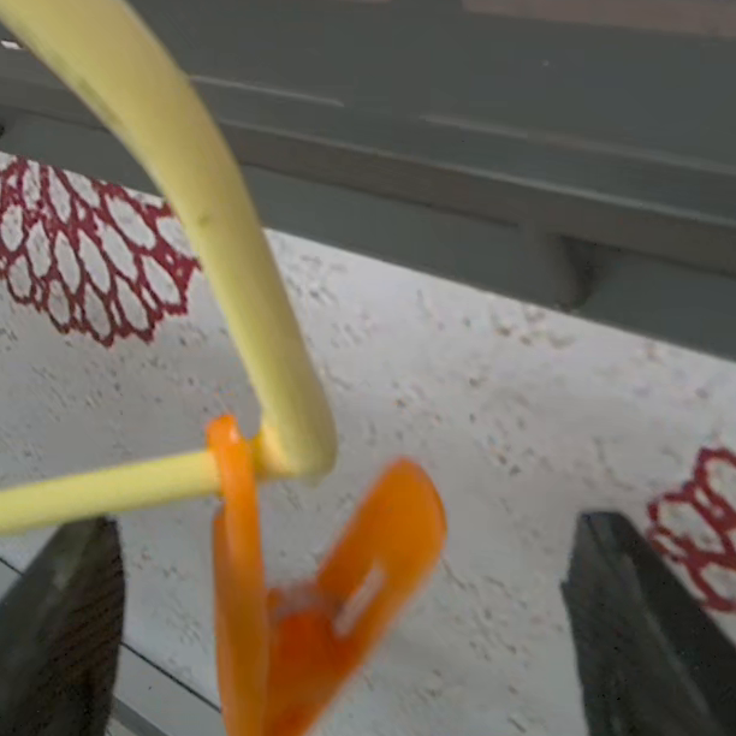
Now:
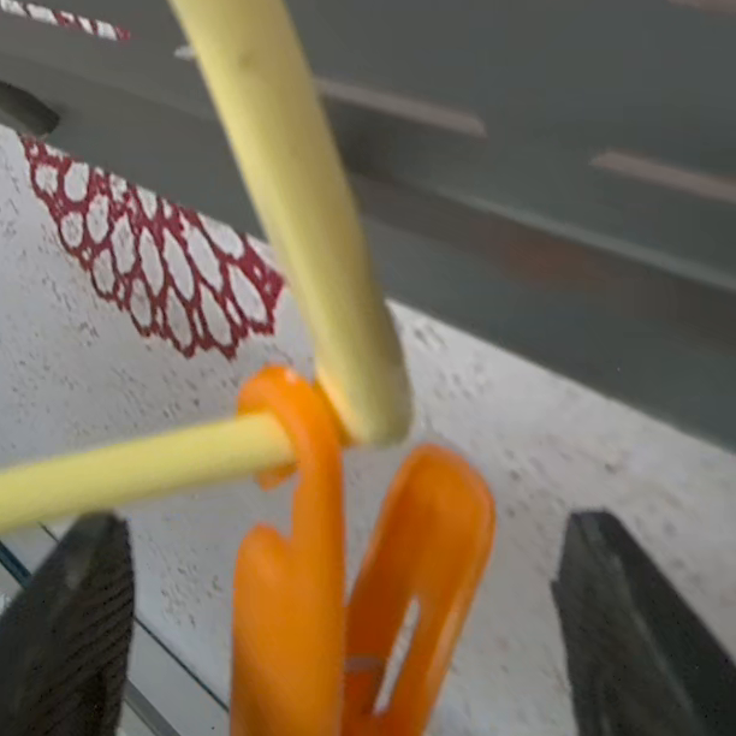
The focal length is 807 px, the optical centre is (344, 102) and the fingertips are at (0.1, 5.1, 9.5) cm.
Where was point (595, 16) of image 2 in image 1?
[421, 25]
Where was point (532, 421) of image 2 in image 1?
[412, 356]
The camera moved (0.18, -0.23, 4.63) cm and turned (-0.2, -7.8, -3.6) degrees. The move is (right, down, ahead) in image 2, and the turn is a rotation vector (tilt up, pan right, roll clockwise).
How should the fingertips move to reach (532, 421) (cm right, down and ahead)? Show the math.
Match in image 1: (412, 356)
Lens distortion: small
Corrected for the turn = (412, 356) rotated by (0.2, 7.8, 3.6) degrees = (508, 365)
Parallax in y = 365 - 421 = -56 px
Pixels from centre = 365 - 102 = 263 px
Depth = (focal length * move down - pixels from centre * move ahead) / parallax = (807 * (-0.23) - 263 * 4.63) / (-56) = (-185.61 - 1217.69) / (-56) = -1403.3 / (-56) = 25.1 cm
Right of the camera ≈ 5.9 cm
Down from the camera ≈ 9.3 cm
From the fingertips = (right, down, depth) - fingertips = (5.9, 9.3, 25.1) - (0.1, 5.1, 9.5) = (5.8, 4.2, 15.6) cm
Between the fingers? no
